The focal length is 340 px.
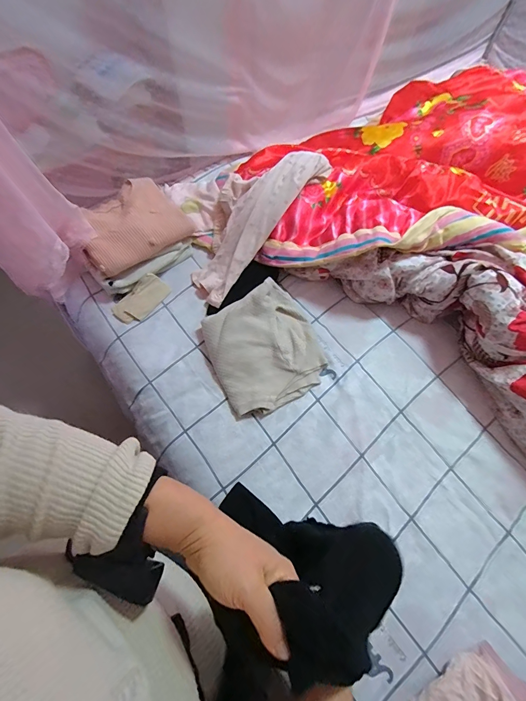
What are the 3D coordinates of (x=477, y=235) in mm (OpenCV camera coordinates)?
(505, -272, 811)

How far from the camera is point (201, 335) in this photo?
89.3 centimetres

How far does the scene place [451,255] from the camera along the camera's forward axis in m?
0.844

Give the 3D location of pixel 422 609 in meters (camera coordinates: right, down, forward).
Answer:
(0.312, 0.507, 0.674)

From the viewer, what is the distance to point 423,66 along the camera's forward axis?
140.8cm

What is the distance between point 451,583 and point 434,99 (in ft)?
4.406

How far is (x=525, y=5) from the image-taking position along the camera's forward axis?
1400mm

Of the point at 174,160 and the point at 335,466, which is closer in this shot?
the point at 335,466

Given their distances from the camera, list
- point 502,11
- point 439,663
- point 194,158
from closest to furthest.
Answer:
point 439,663 < point 194,158 < point 502,11

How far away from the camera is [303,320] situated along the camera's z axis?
88.3 centimetres

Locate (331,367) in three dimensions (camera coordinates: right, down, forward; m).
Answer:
(0.171, 0.042, 0.861)

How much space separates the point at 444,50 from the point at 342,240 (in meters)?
1.248

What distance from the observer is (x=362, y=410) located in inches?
32.26

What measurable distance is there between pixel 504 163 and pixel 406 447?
2.849 ft

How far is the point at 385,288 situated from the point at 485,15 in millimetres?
1424

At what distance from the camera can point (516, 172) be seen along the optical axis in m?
0.996

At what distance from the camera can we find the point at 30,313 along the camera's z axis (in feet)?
6.375

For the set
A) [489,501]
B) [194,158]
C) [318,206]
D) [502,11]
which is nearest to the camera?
[489,501]

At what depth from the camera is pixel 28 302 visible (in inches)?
74.30

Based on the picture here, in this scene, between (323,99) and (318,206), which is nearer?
(318,206)

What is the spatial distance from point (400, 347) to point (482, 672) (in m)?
0.642

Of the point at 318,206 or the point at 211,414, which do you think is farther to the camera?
the point at 318,206

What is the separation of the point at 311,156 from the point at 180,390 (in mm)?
669
